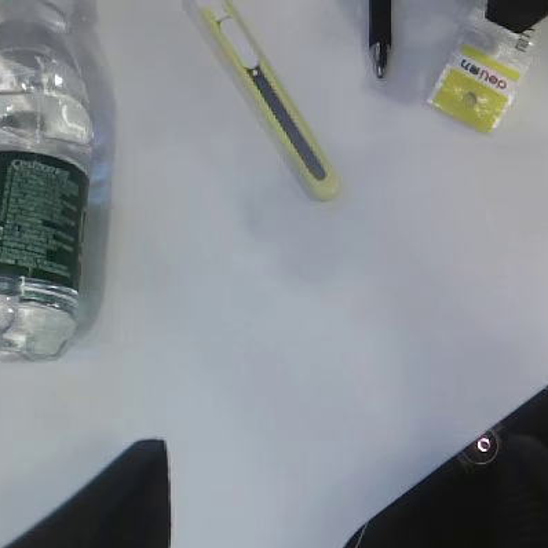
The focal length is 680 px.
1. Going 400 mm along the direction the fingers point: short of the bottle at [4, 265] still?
No.
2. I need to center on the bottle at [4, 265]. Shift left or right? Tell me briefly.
In the photo, the bottle at [4, 265] is found to the left of the gripper.
